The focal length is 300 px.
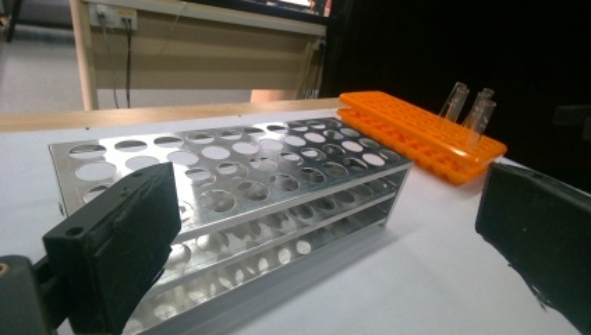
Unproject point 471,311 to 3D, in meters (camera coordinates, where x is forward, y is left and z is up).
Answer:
(0.227, -0.133, -0.109)

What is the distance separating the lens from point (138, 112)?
452 mm

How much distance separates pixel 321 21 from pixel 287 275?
173.5 centimetres

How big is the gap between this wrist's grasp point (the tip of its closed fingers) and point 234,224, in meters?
0.07

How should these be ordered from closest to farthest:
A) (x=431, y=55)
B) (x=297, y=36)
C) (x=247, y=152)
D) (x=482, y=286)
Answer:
(x=247, y=152), (x=482, y=286), (x=431, y=55), (x=297, y=36)

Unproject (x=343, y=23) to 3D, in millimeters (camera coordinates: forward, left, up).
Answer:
(1462, -234, 702)

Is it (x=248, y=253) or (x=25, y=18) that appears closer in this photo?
(x=248, y=253)

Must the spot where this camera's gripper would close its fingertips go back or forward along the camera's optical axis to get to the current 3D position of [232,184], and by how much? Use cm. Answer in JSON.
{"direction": "forward", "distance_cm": 6.6}

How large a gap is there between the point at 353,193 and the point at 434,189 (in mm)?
205

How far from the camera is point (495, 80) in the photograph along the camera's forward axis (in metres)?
1.03

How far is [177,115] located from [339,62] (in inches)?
47.92

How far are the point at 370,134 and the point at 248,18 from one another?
126.2 cm

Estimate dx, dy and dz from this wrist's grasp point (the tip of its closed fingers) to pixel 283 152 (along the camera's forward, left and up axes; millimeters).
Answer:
(115, 19, 13)

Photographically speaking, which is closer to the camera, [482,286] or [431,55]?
[482,286]

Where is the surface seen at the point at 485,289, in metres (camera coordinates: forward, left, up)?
(0.250, -0.159, -0.101)

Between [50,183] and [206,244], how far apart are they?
19.2 centimetres

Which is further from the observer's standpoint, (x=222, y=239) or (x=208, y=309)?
(x=208, y=309)

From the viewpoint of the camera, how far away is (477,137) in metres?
0.43

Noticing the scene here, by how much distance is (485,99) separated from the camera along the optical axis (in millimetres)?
395

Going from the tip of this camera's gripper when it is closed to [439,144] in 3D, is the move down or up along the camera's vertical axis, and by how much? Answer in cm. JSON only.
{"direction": "up", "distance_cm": 3.3}

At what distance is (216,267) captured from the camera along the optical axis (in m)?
0.16

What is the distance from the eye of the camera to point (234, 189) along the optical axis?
175 mm

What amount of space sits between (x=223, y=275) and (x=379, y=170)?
137 mm

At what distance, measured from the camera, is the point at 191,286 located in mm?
167

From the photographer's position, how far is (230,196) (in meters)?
0.17

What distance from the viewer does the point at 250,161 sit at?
205 millimetres

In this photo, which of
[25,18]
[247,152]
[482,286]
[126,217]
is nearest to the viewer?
[126,217]
